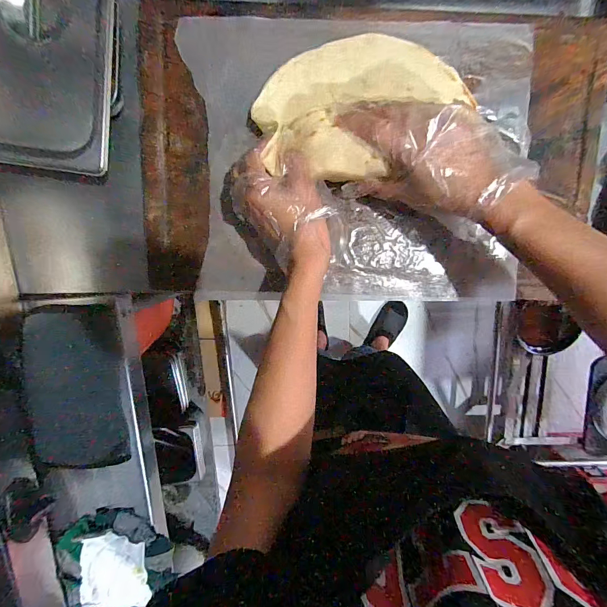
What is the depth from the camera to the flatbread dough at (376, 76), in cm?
33.3
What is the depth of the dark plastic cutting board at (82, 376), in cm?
48.0
